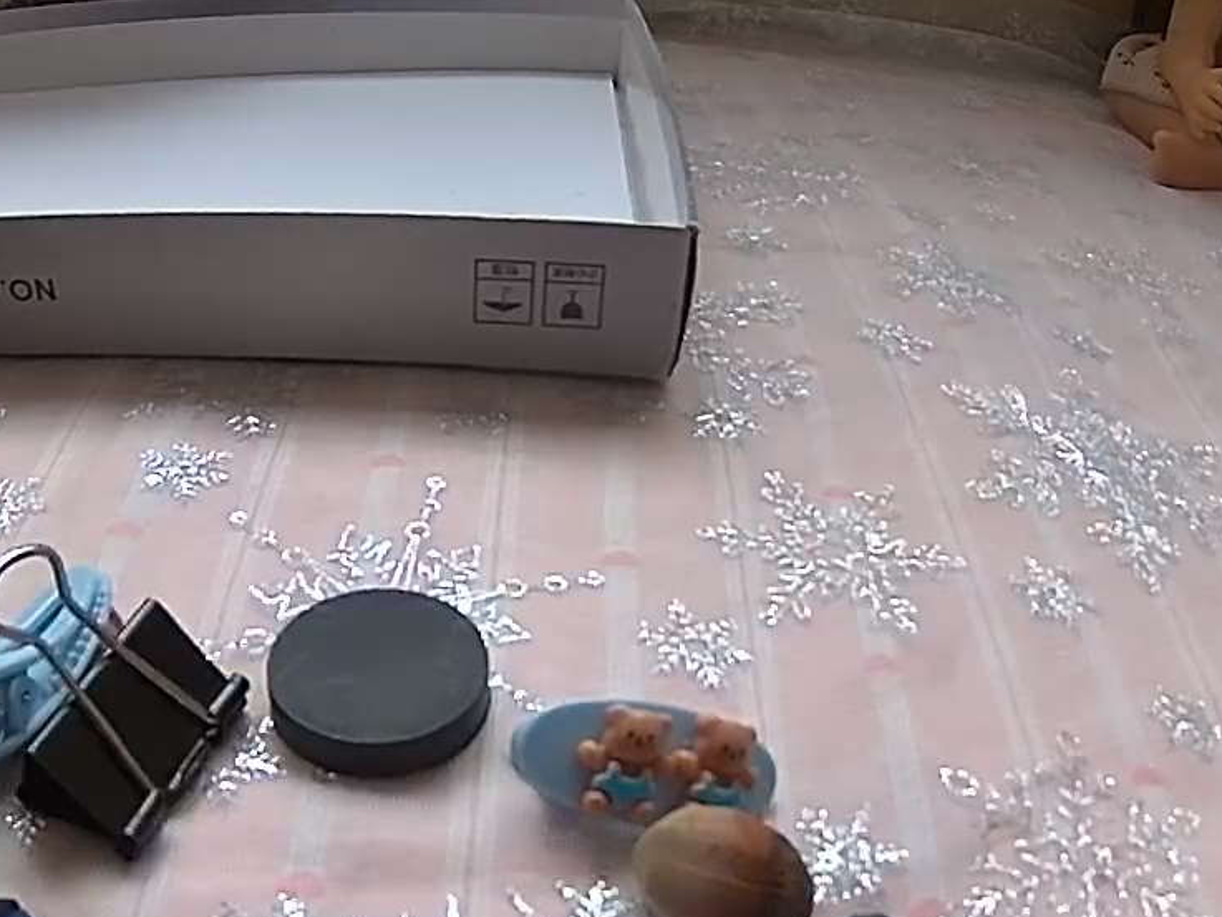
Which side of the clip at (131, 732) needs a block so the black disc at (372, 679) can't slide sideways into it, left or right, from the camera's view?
right

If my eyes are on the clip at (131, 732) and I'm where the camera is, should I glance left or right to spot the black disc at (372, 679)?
right

